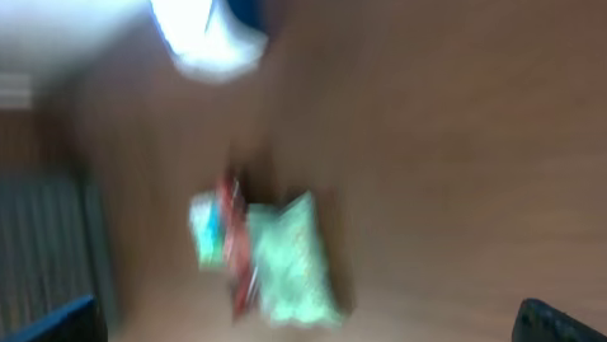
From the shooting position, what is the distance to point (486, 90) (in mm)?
293

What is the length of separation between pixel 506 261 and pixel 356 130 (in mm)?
162

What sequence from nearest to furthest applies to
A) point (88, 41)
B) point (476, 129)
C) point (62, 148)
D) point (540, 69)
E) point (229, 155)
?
1. point (540, 69)
2. point (476, 129)
3. point (229, 155)
4. point (88, 41)
5. point (62, 148)

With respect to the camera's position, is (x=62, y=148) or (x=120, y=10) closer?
(x=120, y=10)

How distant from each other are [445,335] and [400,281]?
0.054 meters

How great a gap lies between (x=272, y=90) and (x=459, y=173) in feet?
0.718

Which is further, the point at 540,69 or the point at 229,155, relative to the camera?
the point at 229,155

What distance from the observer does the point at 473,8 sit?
295mm

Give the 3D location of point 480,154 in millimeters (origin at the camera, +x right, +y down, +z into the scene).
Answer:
(130, -12, 301)

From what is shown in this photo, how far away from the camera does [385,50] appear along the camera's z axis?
0.346m

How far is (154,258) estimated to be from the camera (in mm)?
670

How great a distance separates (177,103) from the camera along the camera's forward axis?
1.893 feet

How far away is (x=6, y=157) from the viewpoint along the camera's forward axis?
0.945 m

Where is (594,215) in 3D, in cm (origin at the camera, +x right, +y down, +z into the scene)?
(18.4, 2.8, 25.6)

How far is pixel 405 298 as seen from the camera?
356 mm

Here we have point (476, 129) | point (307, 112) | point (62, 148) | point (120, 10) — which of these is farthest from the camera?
point (62, 148)

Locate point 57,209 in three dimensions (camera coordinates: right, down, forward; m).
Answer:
(-0.430, 0.067, 0.722)

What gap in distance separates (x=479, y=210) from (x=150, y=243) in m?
0.535

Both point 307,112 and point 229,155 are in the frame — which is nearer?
point 307,112

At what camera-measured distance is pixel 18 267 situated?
664 millimetres

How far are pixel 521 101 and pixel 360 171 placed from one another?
5.73 inches

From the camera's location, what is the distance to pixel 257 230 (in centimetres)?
42.7

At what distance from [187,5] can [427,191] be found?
293 mm
